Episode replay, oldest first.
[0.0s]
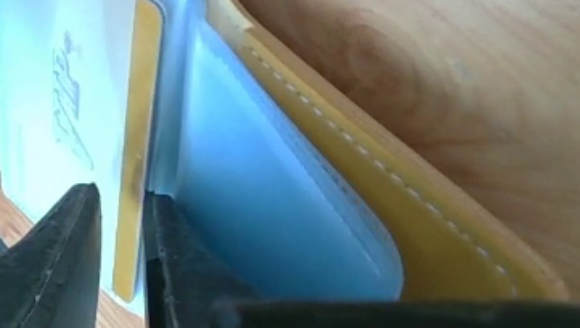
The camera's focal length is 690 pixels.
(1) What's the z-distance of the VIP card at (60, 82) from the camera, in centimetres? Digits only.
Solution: 15.9
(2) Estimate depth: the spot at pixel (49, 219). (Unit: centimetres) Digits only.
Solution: 12.0
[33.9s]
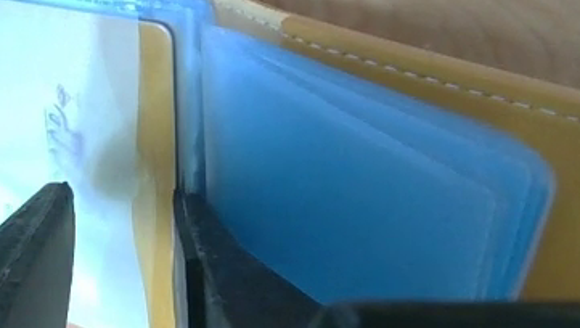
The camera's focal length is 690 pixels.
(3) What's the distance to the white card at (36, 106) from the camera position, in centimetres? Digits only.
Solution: 14.8
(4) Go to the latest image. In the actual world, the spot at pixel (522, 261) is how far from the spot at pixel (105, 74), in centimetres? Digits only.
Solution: 8.3
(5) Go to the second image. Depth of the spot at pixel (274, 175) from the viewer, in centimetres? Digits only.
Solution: 13.4
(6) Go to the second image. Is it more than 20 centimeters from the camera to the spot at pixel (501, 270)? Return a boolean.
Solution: false
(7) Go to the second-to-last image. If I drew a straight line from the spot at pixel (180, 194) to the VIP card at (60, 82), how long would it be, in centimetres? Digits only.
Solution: 4.5
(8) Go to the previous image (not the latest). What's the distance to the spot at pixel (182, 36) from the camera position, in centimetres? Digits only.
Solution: 12.5
